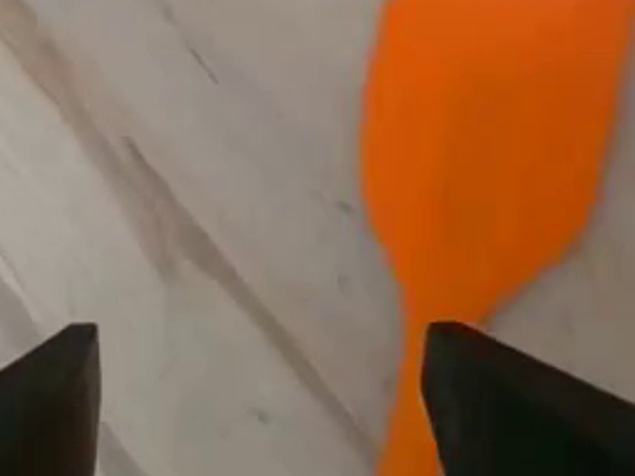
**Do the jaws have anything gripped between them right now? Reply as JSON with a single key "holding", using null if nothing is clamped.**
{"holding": null}

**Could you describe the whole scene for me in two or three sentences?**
A bright orange spatula lies on a pale, wood-look surface with darker streaks running diagonally across it. Two dark gripper fingers reach in from the bottom of the view, spread apart. The picture is rather blurry.

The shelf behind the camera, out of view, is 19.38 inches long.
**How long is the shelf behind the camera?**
19.38 inches

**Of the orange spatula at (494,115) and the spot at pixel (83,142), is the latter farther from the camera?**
yes

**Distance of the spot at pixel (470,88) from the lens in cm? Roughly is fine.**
14 cm, roughly.

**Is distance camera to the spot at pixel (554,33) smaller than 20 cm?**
yes

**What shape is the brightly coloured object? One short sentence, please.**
It has a broad, paddle-like head that tapers into a narrow handle.

